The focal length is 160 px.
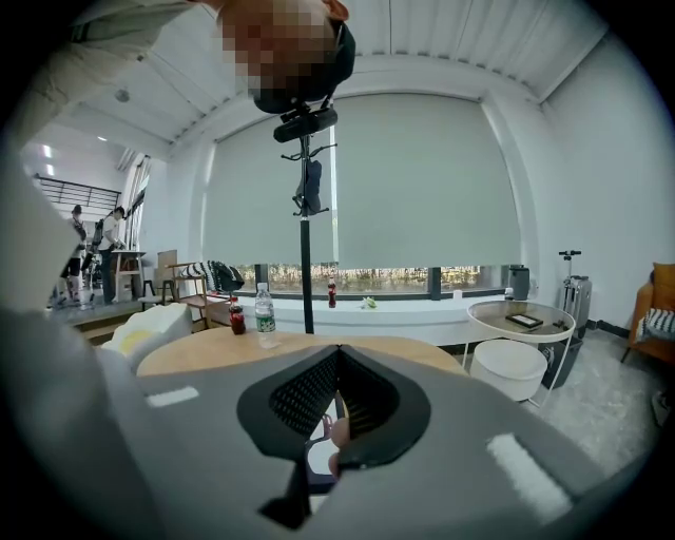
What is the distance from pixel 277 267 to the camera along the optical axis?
5.153ft

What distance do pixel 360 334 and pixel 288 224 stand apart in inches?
43.40

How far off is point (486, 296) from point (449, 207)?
2.803 ft

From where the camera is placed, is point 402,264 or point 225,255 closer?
point 402,264

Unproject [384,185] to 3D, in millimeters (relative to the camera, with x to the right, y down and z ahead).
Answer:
(367, -662, 1204)

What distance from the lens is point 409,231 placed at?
1.176 metres

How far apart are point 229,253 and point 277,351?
151.8 cm

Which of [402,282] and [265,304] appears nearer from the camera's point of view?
[265,304]

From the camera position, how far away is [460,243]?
1.092 metres

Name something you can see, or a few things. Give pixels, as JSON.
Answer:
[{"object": "round side table", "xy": [519, 317]}]

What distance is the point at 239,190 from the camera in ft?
4.880

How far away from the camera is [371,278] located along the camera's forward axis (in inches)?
54.64

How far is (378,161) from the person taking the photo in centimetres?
120.6

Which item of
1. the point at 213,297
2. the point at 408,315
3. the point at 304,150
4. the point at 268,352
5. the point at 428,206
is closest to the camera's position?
the point at 268,352

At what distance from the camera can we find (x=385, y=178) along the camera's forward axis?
47.23 inches

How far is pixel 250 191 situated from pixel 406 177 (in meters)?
1.522

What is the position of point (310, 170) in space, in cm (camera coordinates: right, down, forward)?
(-15.6, -50.7, 76.7)

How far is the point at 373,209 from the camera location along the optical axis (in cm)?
122.9
